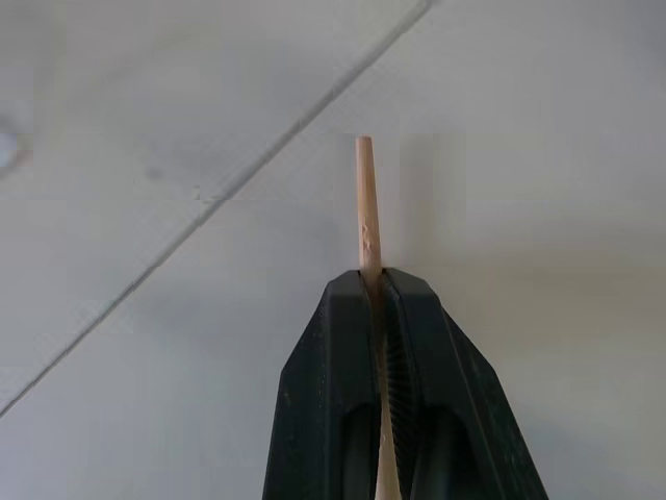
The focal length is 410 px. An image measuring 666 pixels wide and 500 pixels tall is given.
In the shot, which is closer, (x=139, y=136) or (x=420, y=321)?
(x=420, y=321)

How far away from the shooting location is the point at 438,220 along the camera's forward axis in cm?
10.6

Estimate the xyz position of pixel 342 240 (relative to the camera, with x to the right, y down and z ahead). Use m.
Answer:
(0.003, -0.003, 0.109)

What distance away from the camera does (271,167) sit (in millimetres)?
119

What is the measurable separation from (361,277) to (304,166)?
4.1cm

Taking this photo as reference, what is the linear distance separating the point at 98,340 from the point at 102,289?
0.048 feet

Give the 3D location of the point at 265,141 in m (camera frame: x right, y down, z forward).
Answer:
(-0.020, -0.033, 0.122)

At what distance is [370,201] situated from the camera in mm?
109

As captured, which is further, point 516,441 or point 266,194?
point 266,194

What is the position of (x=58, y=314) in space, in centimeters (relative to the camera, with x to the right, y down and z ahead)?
(-8.0, 1.8, 11.9)

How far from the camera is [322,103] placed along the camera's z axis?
0.122m

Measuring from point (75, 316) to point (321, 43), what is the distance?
11.0 centimetres

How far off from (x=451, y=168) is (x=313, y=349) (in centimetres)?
6.7

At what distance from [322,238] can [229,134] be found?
1.77 inches

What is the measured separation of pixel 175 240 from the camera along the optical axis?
0.119 metres

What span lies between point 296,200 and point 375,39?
57mm

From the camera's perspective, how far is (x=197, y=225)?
119 millimetres

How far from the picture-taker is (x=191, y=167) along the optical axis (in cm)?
12.3

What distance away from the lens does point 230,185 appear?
0.394 feet

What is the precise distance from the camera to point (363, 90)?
121 mm
